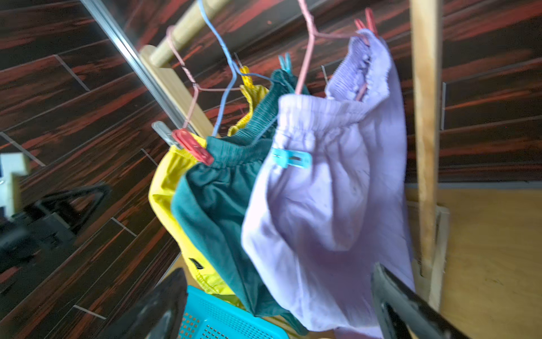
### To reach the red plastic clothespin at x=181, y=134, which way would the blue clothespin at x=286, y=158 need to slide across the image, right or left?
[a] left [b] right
a

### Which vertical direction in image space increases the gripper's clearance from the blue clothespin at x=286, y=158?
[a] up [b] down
b

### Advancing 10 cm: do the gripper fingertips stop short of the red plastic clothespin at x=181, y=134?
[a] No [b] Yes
b

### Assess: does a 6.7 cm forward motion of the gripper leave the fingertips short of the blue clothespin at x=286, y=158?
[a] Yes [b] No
a

